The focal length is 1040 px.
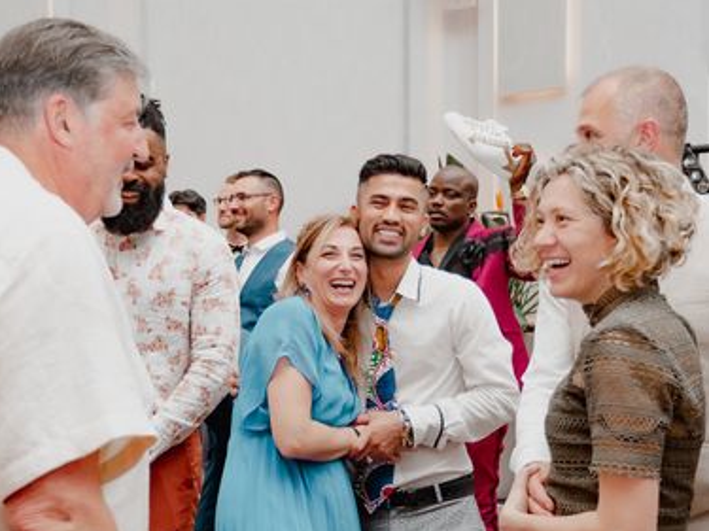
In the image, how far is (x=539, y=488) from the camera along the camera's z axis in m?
1.67

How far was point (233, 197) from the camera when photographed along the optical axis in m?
4.87

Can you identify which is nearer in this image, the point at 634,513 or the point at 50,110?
the point at 50,110

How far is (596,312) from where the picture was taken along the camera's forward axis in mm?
1680

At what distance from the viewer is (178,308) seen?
2.73 meters

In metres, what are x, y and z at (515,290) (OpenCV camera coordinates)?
(0.68, 0.11, 4.41)

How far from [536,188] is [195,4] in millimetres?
6444

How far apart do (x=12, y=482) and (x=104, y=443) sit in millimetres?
103

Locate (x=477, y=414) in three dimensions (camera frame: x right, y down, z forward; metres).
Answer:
(0.29, 0.35, 2.42)

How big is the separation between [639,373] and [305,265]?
1.12 m

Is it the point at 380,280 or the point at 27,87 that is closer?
the point at 27,87

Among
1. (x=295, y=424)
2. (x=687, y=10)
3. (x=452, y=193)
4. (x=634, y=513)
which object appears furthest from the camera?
(x=687, y=10)

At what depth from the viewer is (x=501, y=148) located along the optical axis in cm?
291

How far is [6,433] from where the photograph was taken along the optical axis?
41.5 inches

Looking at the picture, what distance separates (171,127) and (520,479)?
6357mm

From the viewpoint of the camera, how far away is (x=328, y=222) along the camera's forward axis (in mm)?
2498

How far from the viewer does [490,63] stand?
287 inches

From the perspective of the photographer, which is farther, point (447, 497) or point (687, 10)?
point (687, 10)

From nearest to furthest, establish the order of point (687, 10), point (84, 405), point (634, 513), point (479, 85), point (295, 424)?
point (84, 405) → point (634, 513) → point (295, 424) → point (687, 10) → point (479, 85)

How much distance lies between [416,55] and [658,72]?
5328 millimetres

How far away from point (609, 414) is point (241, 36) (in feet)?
21.9

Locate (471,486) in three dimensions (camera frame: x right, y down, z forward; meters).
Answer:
(0.28, 0.53, 2.48)

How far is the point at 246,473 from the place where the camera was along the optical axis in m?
2.25
